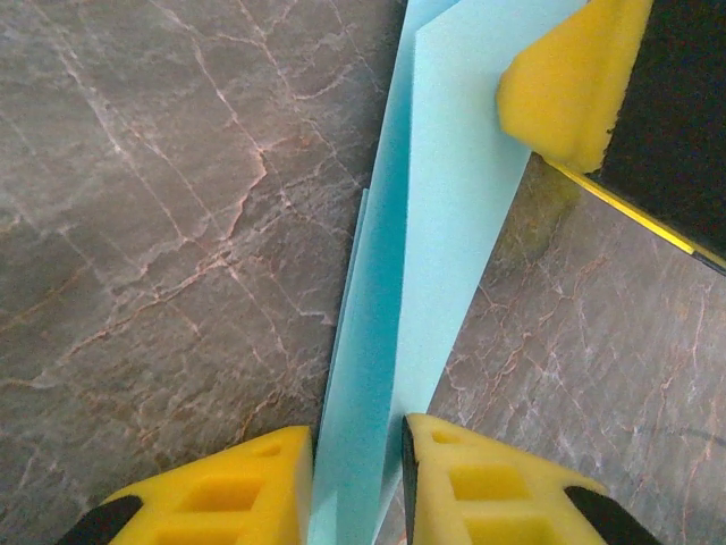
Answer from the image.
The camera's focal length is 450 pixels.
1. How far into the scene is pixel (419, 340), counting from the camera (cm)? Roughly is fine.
11 centimetres
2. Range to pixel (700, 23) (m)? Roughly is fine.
0.07 metres
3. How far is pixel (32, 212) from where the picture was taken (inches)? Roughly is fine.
3 inches
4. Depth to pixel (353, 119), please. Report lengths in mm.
103 millimetres
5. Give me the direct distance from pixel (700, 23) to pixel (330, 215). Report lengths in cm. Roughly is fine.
7 centimetres
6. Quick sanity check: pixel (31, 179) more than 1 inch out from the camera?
yep
